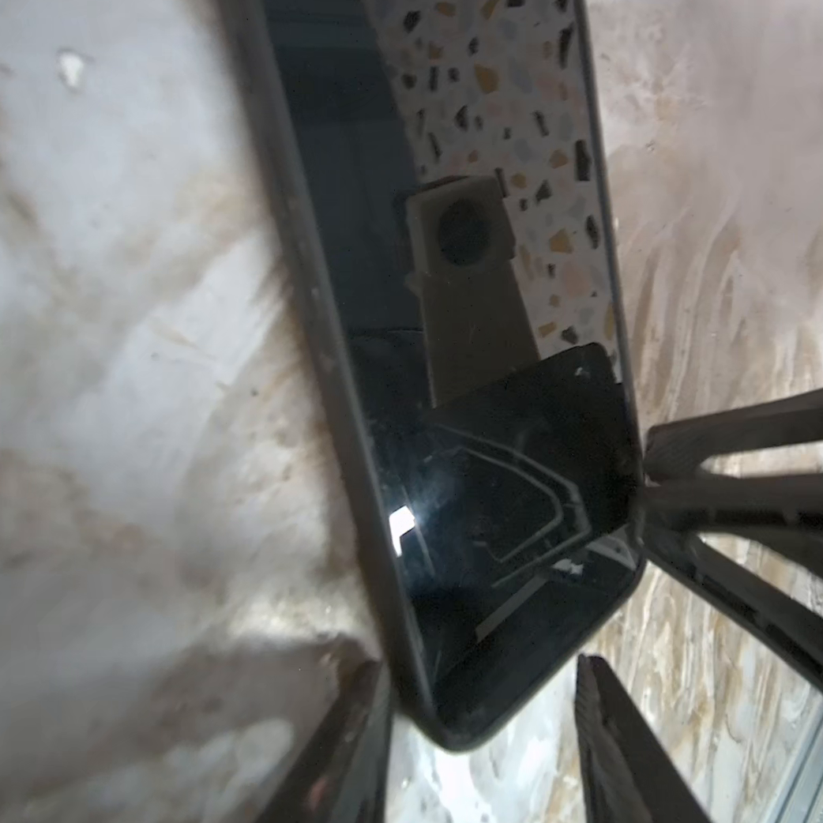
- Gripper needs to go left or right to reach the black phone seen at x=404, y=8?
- left
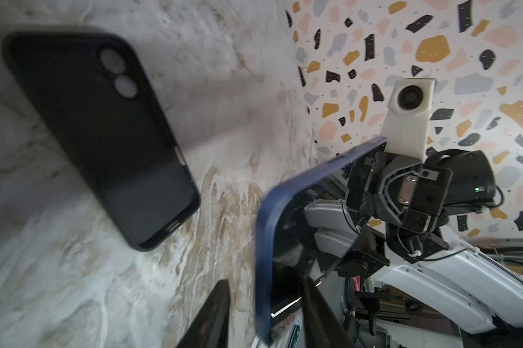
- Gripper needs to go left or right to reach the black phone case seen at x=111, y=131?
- left
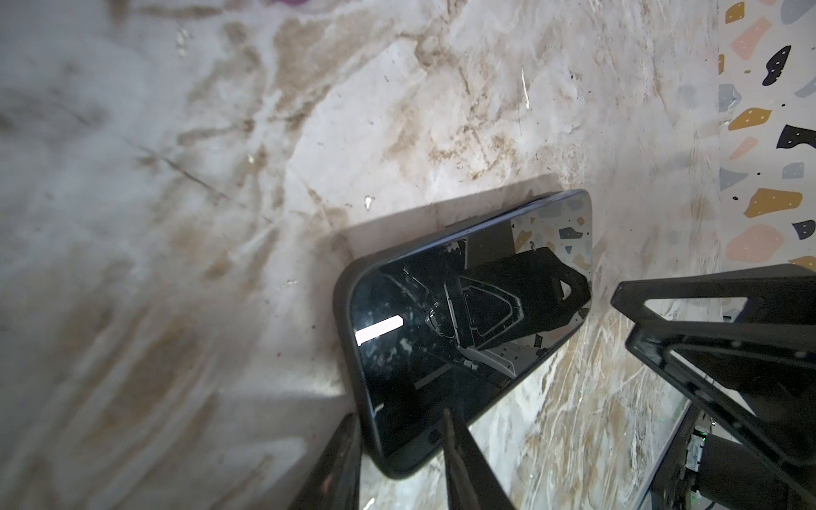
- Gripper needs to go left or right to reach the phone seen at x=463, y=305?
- right
